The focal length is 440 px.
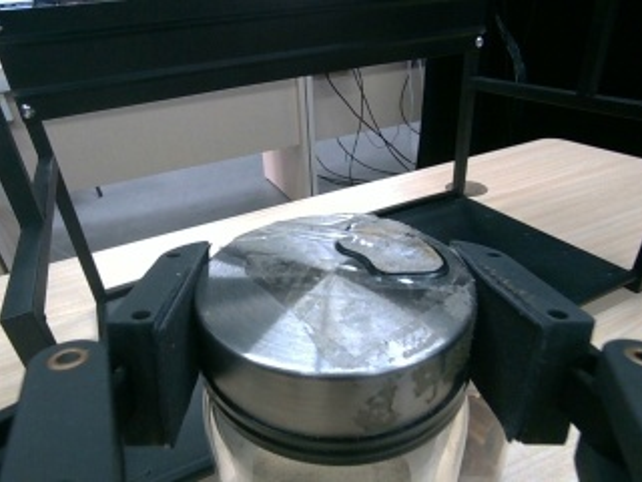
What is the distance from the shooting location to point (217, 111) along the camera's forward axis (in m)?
1.561

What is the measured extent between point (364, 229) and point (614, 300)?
343 millimetres

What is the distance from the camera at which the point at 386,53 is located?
378 millimetres

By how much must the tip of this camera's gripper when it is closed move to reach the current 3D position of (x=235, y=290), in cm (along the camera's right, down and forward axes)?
(-1.7, 0.1, -4.1)

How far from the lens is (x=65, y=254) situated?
1.771 meters

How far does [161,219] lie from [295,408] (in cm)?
212.2

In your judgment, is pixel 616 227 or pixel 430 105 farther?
pixel 430 105

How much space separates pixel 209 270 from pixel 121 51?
266mm

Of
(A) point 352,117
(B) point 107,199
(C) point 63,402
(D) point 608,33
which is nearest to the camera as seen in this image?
(C) point 63,402

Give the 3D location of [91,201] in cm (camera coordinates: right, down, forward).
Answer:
(-123.3, -21.0, 225.9)

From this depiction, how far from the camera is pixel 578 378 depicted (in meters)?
0.068

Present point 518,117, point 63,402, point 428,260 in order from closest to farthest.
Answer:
point 63,402, point 428,260, point 518,117

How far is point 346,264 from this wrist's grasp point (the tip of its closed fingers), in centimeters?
3.8

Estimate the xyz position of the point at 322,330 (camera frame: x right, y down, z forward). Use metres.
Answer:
(0.000, 0.013, 0.065)

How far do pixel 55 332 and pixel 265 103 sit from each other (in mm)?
1418

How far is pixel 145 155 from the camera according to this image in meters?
1.521

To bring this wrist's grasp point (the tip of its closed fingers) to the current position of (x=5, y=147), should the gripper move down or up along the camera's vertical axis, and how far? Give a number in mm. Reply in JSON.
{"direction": "up", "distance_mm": 48}

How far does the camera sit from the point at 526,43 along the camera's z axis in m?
1.382

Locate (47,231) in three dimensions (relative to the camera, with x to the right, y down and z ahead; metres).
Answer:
(-0.129, -0.004, 0.196)

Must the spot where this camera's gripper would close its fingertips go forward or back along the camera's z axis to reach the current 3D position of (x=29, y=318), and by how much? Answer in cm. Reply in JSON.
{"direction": "forward", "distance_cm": 2.4}

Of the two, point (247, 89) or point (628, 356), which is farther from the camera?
point (247, 89)

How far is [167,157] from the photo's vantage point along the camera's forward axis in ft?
5.121

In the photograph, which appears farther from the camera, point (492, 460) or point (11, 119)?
point (11, 119)

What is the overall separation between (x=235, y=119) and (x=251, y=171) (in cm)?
93.5

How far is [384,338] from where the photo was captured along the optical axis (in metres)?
0.064

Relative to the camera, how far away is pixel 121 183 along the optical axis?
96.70 inches

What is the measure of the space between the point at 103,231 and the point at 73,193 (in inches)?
23.89
